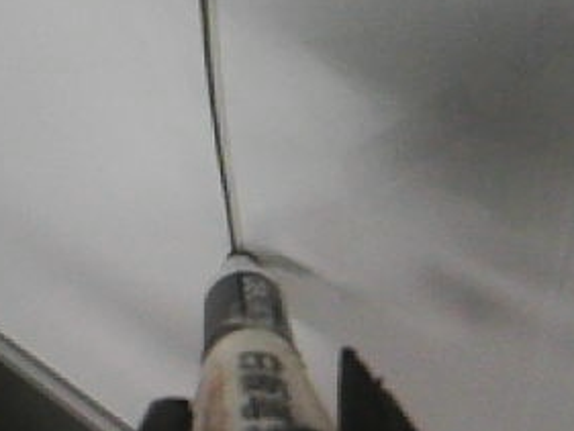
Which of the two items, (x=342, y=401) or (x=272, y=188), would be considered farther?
(x=272, y=188)

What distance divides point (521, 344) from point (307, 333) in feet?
0.191

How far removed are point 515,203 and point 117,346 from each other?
0.164m

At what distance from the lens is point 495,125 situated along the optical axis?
153 millimetres

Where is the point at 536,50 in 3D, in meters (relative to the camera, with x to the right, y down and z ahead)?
(0.034, -0.023, 0.140)

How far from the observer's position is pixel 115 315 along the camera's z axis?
0.923 ft

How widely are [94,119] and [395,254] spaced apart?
0.077m

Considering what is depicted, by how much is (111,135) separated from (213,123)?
3.6 centimetres

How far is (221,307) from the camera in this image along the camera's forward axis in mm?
143

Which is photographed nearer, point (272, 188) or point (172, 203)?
point (272, 188)

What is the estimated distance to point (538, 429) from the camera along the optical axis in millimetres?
197

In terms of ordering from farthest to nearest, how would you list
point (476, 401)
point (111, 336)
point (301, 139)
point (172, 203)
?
1. point (111, 336)
2. point (172, 203)
3. point (476, 401)
4. point (301, 139)

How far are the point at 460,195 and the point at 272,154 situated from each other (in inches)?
1.59

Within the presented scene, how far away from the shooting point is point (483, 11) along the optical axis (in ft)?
0.463

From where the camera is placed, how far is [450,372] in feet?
0.665

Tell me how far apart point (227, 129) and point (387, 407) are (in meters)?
0.099

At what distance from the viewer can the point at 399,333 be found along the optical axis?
20.3 centimetres

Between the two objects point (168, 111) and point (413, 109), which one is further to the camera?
point (168, 111)

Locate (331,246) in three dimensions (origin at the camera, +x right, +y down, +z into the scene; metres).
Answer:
(0.009, 0.006, 0.198)

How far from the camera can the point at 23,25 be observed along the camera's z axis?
214 mm

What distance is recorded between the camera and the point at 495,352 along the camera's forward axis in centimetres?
18.9

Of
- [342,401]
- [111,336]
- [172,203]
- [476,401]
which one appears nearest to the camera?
[342,401]

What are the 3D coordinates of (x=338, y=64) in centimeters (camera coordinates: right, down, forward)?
(0.8, -2.5, 16.6)
